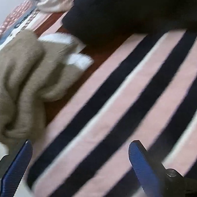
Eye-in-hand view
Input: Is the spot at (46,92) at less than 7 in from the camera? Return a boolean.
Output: false
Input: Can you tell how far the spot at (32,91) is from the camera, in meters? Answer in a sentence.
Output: Measured from the camera, the spot at (32,91) is 0.26 m away.
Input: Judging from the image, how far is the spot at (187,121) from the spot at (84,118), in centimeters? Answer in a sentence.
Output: A straight line from the spot at (187,121) to the spot at (84,118) would be 17 cm long.
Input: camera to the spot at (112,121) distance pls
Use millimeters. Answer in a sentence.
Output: In camera coordinates, the spot at (112,121) has a depth of 234 mm.
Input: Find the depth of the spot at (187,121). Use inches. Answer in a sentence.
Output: In this image, the depth of the spot at (187,121) is roughly 7 in.
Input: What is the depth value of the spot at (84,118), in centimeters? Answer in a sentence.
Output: The range from the camera to the spot at (84,118) is 25 cm.
